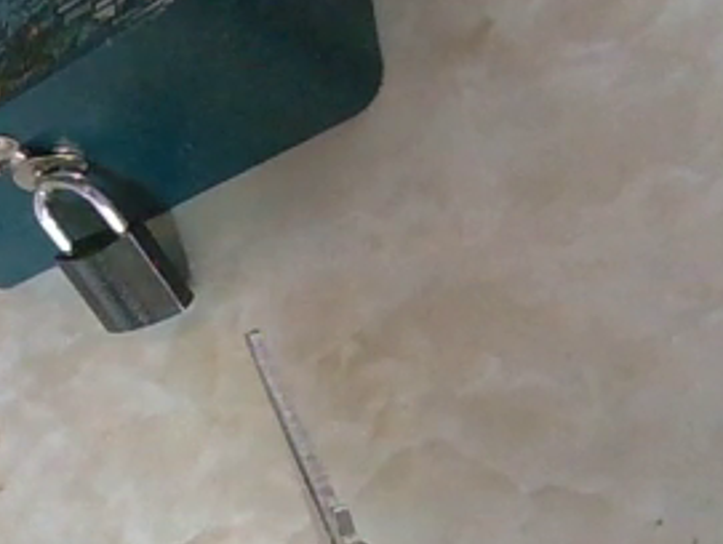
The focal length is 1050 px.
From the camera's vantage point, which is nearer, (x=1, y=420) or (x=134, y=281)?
(x=134, y=281)

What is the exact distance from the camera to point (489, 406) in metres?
0.241

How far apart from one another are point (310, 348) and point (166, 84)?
7.7cm

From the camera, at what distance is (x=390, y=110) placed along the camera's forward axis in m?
0.279

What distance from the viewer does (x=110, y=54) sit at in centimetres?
23.7

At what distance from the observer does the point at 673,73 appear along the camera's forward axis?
0.233m

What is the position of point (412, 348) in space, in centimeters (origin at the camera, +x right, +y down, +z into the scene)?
(1.2, 1.8, 25.7)

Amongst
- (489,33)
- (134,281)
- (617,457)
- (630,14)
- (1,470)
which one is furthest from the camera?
(1,470)

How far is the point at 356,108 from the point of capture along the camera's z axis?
0.925ft

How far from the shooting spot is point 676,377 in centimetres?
21.7

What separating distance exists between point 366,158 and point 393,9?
1.69 inches

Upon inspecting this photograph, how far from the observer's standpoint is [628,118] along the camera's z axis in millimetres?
237

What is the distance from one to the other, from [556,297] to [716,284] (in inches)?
1.43

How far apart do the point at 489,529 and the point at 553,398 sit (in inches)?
1.28

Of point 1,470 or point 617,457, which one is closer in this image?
point 617,457

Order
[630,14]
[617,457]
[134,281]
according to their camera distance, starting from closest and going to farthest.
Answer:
[617,457]
[630,14]
[134,281]

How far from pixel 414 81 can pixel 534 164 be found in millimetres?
46

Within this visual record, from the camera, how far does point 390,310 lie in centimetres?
26.4

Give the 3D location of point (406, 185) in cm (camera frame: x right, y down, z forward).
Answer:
(1.2, -2.2, 27.0)

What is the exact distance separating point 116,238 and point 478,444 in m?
0.113

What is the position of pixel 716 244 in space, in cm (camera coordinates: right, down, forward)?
(7.4, -0.6, 21.8)

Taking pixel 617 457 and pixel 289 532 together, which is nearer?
pixel 617 457

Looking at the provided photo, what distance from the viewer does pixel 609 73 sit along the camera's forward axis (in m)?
0.243
